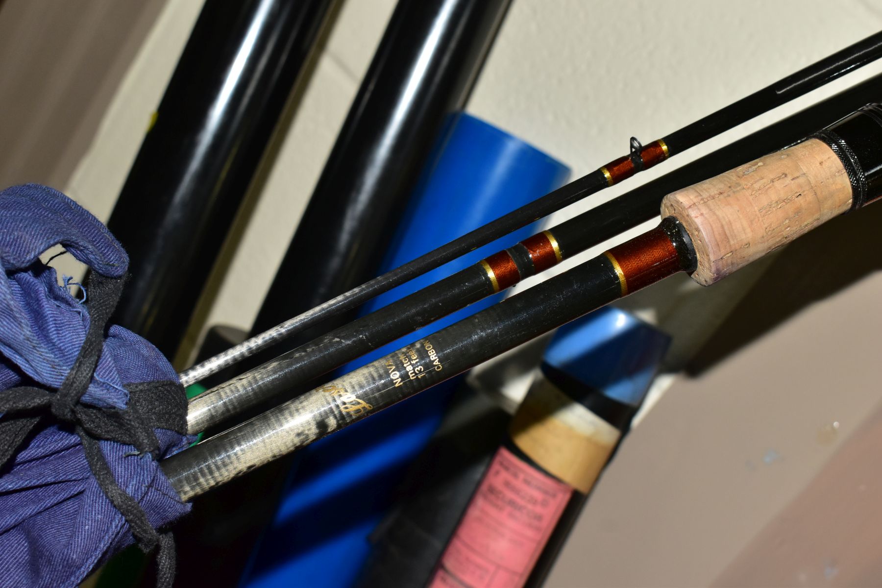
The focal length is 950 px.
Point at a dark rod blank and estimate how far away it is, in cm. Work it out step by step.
Location: (427, 361)
Edge pixels: (171, 480), (687, 242)
Size in the image = √((687 - 171)² + (480 - 242)²) = 568 px
Actual size ≈ 17.1 cm
Distance from the camera = focal length × actual size / size in the image = 950 × 17.1 / 568 = 28.6 cm
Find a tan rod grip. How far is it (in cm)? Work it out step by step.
Location: (758, 207)
Edge pixels: (692, 237), (843, 168)
Size in the image = √((843 - 692)² + (237 - 168)²) = 166 px
Actual size ≈ 5.2 cm
Distance from the camera = focal length × actual size / size in the image = 950 × 5.2 / 166 = 29.8 cm
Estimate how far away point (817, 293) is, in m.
0.431
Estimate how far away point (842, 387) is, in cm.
39.5
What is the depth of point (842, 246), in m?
0.431
